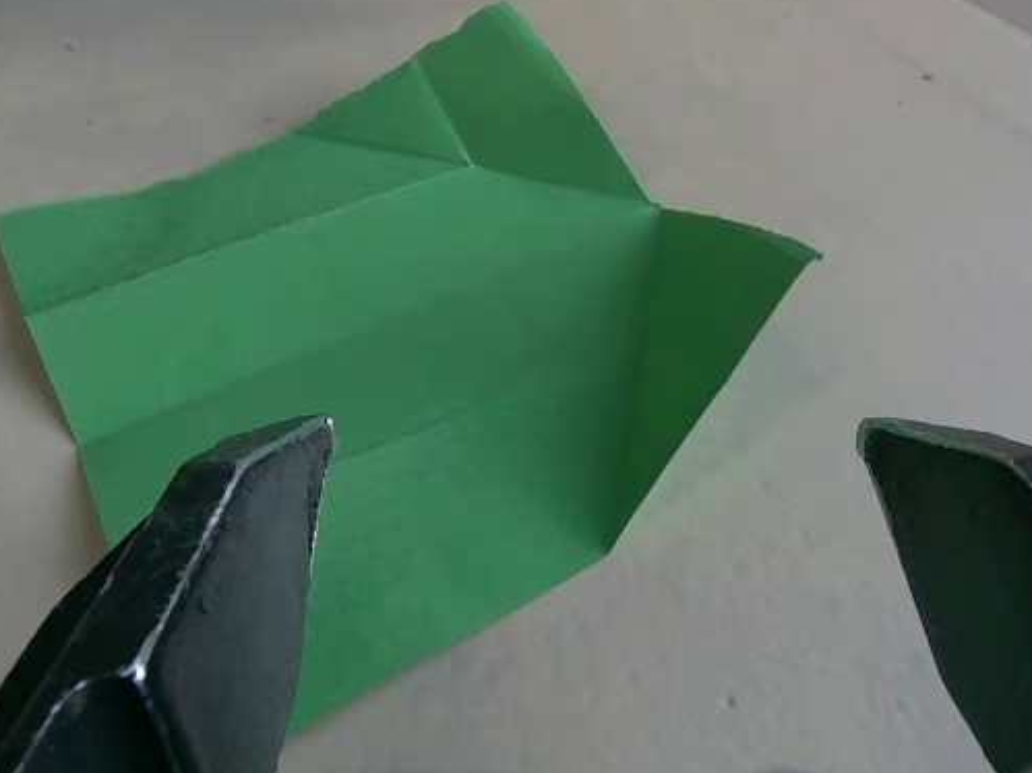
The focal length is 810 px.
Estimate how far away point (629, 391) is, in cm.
16.6
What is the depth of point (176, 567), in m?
0.065
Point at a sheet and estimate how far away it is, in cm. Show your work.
Position in the image: (385, 373)
Endpoints: (93, 496), (732, 223)
Size in the image = sqrt((732 - 93)^2 + (496 - 223)^2) = 695 px
Physical size ≈ 14.3 cm
Depth = focal length * physical size / size in the image = 810 * 14.3 / 695 = 16.7 cm
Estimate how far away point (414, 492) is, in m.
0.149
